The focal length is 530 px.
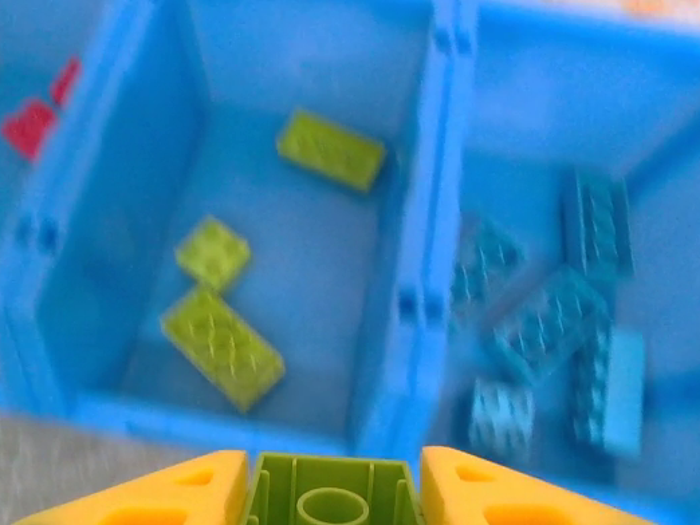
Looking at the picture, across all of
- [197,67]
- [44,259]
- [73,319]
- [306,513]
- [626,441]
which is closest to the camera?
[306,513]

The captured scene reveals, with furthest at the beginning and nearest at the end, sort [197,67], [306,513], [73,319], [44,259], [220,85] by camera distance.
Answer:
[220,85] > [197,67] > [73,319] > [44,259] > [306,513]

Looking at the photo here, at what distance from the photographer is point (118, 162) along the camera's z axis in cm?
23.8

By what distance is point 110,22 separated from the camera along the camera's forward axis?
0.791 ft

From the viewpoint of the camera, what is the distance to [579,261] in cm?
32.1

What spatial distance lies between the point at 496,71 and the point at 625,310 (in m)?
0.16

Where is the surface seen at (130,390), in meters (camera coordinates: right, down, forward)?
(-0.121, 0.071, 0.283)

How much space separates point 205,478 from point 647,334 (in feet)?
0.93

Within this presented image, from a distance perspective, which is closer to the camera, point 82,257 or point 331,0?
point 82,257

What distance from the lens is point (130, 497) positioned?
0.07 m

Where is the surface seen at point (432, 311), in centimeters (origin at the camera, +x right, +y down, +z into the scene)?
(3.1, 1.9, 20.3)

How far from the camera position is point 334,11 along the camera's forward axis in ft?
0.92

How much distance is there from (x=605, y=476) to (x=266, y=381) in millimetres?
192

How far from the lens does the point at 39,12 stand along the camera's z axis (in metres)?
0.31

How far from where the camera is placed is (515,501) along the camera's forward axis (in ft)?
0.23

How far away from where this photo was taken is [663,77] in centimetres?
28.7

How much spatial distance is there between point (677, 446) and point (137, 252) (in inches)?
11.17

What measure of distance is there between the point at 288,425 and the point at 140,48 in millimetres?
203

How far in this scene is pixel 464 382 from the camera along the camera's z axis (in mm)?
303

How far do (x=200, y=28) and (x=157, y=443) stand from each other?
235 mm

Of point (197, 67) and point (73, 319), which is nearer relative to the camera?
point (73, 319)

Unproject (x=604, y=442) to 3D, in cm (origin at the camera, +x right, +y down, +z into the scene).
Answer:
(12.8, 9.1, 26.8)

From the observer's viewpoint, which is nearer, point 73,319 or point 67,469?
point 73,319
